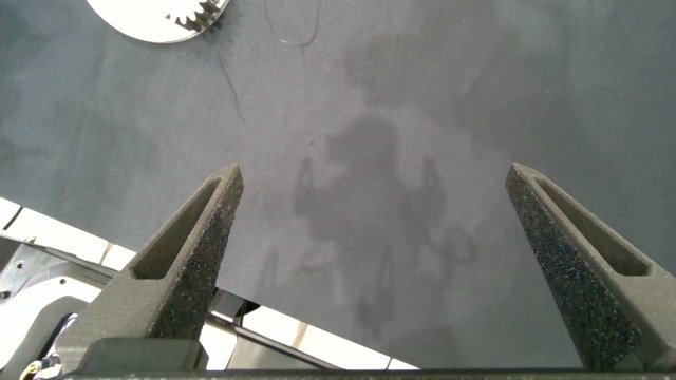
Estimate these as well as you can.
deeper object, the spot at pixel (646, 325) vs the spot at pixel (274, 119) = The spot at pixel (274, 119).
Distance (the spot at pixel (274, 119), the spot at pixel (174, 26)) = 111mm.
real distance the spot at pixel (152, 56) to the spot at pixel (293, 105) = 129mm.
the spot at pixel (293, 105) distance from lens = 295mm.
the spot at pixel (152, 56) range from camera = 295mm.
